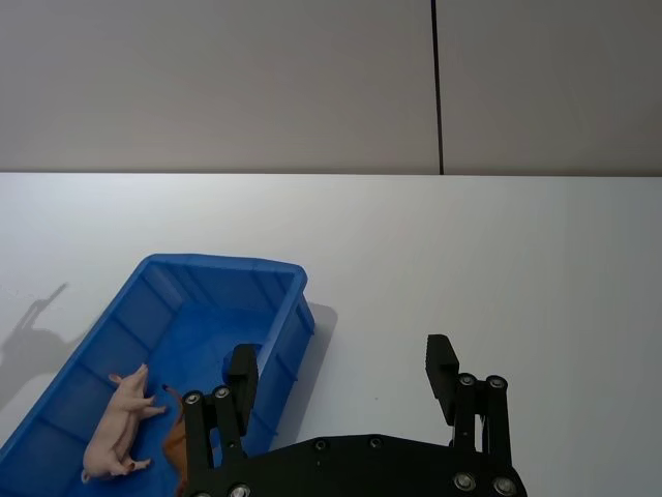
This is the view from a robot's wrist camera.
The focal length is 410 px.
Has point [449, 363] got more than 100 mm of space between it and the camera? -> Yes
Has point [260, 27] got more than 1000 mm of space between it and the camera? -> No
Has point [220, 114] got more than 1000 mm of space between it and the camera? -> No
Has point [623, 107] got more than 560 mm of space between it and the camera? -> No
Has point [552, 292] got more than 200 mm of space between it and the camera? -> Yes
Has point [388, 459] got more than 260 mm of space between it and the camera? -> No
